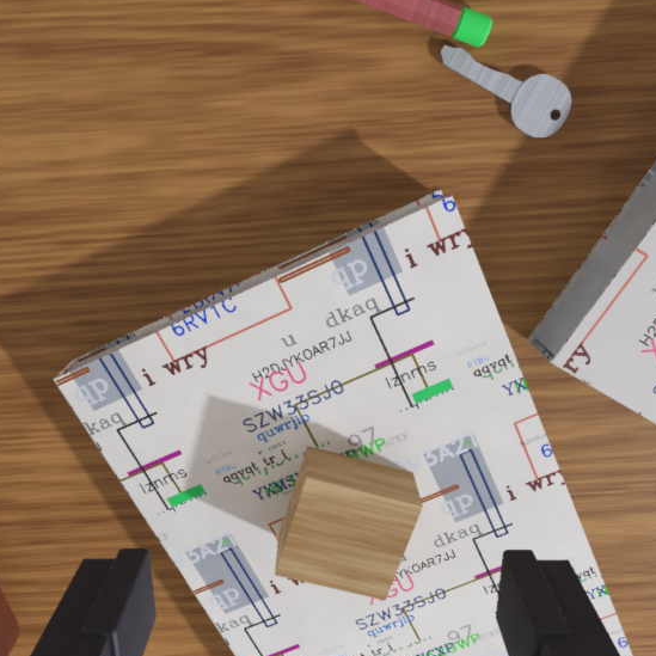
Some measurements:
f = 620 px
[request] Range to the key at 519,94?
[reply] The key at 519,94 sits about 22.9 centimeters away.
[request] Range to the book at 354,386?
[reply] The book at 354,386 sits about 24.4 centimeters away.
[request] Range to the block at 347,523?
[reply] The block at 347,523 sits about 23.5 centimeters away.
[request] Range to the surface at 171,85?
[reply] The surface at 171,85 sits about 22.9 centimeters away.
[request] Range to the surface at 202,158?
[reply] The surface at 202,158 sits about 23.7 centimeters away.
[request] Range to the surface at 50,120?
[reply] The surface at 50,120 sits about 23.2 centimeters away.
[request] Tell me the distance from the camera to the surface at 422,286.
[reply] Roughly 23.2 centimeters.
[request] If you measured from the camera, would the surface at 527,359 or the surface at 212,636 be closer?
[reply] Going with the surface at 527,359.
